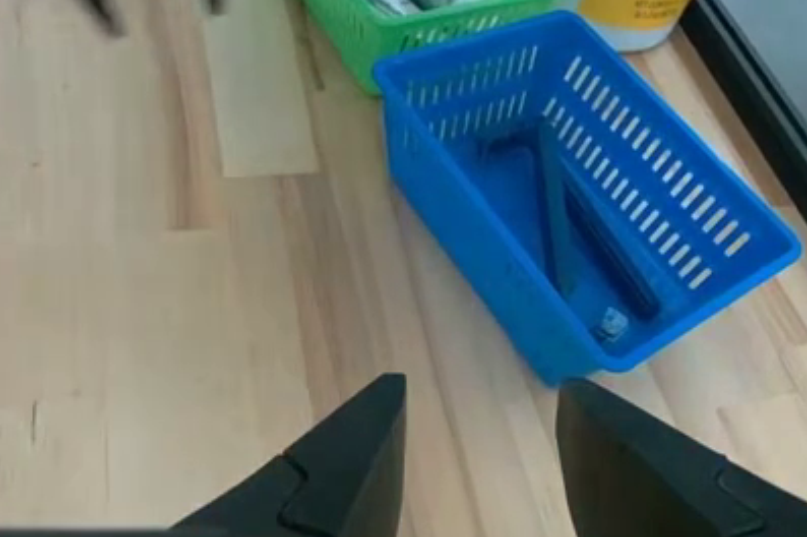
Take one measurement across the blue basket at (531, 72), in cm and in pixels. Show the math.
Actual size ~ 11.4 cm
Opposite edges: (453, 259), (663, 104)
Size in pixels = sqrt((663 - 453)**2 + (259 - 104)**2) = 261 px
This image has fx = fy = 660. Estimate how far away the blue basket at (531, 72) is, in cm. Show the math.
Distance = focal length * actual size / size in pixels = 660 * 11.4 / 261 = 28.8 cm
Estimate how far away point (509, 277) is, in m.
0.245
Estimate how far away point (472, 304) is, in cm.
27.8
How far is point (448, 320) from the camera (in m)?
0.272
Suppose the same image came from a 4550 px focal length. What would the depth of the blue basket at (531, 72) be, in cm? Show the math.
Distance = focal length * actual size / size in pixels = 4550 * 11.4 / 261 = 198.7 cm
